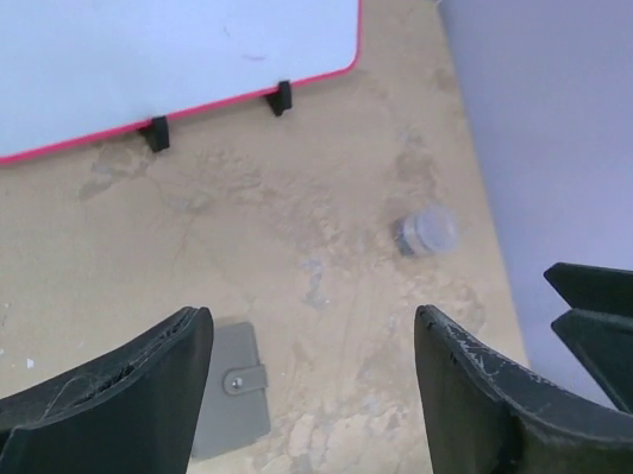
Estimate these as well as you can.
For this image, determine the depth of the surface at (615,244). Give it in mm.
From the look of it, the surface at (615,244) is 650 millimetres from the camera.
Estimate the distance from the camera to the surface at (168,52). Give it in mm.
The z-distance from the camera to the surface at (168,52) is 457 millimetres.
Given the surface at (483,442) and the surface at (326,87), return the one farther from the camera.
Of the surface at (483,442) and the surface at (326,87), the camera is farther from the surface at (326,87).
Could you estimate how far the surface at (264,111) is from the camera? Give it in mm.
Measured from the camera, the surface at (264,111) is 579 millimetres away.
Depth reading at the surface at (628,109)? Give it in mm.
The camera is separated from the surface at (628,109) by 629 millimetres.
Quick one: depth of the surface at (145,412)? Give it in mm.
Measured from the camera, the surface at (145,412) is 97 millimetres away.
